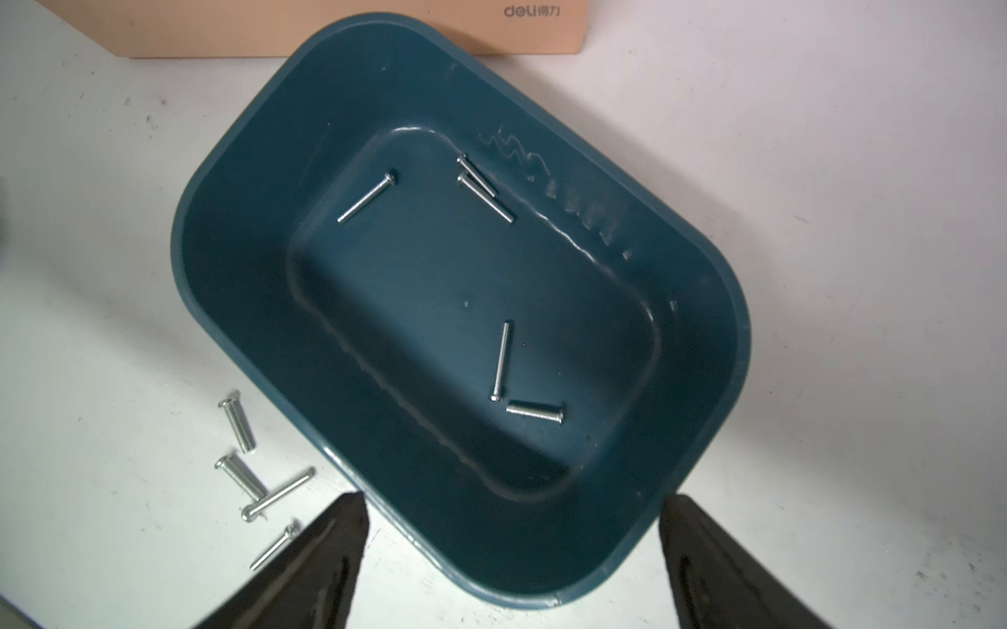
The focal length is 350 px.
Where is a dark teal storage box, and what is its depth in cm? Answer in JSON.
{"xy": [238, 283], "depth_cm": 18.3}
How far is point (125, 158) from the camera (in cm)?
24.3
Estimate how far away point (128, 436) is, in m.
0.222
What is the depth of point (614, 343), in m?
0.207
